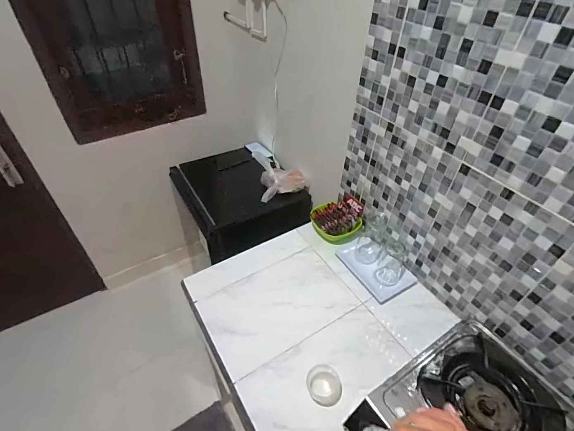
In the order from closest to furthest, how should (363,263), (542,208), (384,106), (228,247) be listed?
(542,208)
(384,106)
(363,263)
(228,247)

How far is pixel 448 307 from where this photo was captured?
34.81 inches

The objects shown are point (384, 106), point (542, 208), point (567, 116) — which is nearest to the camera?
point (567, 116)

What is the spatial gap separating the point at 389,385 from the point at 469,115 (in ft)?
1.841

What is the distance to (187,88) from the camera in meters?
1.457

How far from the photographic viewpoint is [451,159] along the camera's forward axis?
72.3 cm

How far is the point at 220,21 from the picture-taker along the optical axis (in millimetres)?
1328

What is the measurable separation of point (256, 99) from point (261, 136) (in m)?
0.274

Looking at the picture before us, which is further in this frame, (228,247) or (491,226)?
(228,247)

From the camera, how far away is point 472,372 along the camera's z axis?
0.661 meters

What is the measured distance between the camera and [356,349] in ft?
2.555

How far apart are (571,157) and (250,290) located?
0.757m

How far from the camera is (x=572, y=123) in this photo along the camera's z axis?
20.32 inches

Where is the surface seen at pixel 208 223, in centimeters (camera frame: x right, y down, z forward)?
(-28.1, 2.9, 115.3)

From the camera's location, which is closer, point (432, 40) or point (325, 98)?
point (432, 40)

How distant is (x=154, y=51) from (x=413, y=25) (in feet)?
3.541

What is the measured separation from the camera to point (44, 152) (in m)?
1.274

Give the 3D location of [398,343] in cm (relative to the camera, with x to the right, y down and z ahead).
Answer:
(27.2, 31.1, 78.5)

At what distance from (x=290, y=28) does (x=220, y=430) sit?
155.1cm

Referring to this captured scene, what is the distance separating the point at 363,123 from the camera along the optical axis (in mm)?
908

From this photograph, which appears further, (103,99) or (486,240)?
(103,99)

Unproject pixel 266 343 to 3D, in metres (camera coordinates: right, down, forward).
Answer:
(-0.051, 0.317, 0.800)

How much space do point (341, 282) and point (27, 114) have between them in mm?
1241
